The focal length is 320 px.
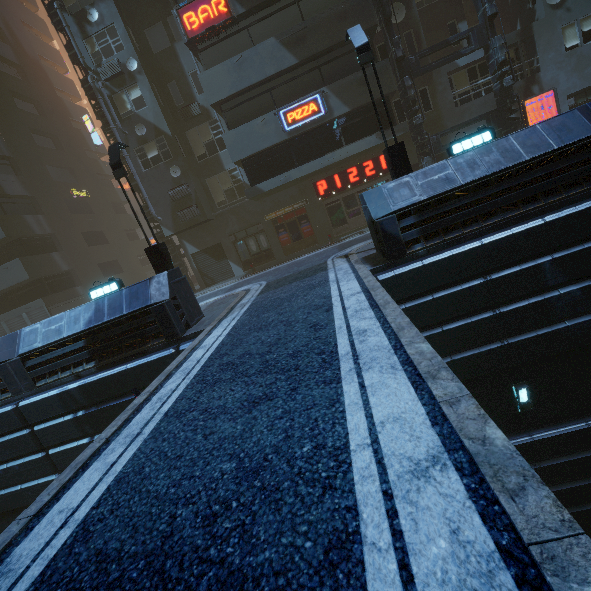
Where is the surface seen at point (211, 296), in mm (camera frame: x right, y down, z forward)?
(-4392, 45, 16711)

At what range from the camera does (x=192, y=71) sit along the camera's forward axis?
62.1 ft

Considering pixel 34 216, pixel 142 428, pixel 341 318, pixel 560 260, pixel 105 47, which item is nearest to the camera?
pixel 142 428

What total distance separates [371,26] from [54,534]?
20145 mm

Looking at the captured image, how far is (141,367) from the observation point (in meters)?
9.64

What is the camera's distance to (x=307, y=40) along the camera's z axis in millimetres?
15438

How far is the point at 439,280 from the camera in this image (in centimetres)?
830

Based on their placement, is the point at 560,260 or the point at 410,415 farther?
the point at 560,260

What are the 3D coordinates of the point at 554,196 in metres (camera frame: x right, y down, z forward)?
(6.49, -2.49, 8.02)

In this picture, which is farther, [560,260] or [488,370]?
[488,370]

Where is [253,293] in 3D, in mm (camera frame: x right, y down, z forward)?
(-1639, -83, 12466)

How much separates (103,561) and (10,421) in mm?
11358

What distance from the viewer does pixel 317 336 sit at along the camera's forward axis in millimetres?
5489

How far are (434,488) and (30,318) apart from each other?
28.4 m

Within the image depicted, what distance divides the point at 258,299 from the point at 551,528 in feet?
31.6

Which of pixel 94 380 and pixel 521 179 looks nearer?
pixel 521 179

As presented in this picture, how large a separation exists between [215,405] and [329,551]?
2813 mm

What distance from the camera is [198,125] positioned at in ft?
64.4

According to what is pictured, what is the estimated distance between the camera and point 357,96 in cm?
1588

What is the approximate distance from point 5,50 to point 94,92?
1853 centimetres

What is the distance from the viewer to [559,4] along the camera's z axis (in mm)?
16728

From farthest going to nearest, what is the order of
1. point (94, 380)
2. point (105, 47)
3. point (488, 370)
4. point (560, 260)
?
point (105, 47)
point (94, 380)
point (488, 370)
point (560, 260)

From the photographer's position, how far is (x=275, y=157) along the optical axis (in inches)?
678
